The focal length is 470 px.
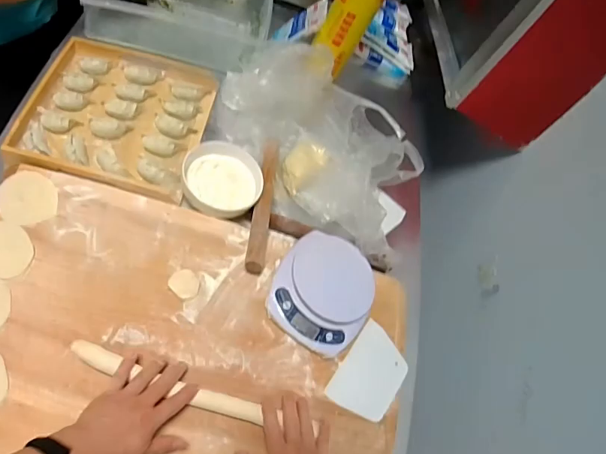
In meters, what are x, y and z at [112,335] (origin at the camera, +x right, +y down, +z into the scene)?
(-0.246, 0.140, 0.555)

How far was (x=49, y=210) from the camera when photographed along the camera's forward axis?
595 millimetres

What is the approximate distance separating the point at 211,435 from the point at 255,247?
0.268 m

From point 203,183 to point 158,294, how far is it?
0.201 metres

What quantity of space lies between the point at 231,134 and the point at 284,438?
529mm

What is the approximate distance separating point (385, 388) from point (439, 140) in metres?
0.792

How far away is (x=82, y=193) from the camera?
0.631 meters

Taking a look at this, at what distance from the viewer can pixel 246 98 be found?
0.812m

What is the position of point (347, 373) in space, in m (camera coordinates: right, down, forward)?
(0.073, 0.217, 0.678)

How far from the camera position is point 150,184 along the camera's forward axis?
0.681m

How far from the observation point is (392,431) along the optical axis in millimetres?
672

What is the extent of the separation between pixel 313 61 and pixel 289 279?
43.0 centimetres

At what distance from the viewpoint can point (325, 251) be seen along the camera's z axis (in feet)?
2.353

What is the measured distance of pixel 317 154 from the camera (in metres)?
0.835

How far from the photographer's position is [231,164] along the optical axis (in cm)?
75.1

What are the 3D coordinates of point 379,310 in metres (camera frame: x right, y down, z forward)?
(0.129, 0.134, 0.757)

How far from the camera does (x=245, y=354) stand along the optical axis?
0.624 m

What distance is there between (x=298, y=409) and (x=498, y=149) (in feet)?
2.818
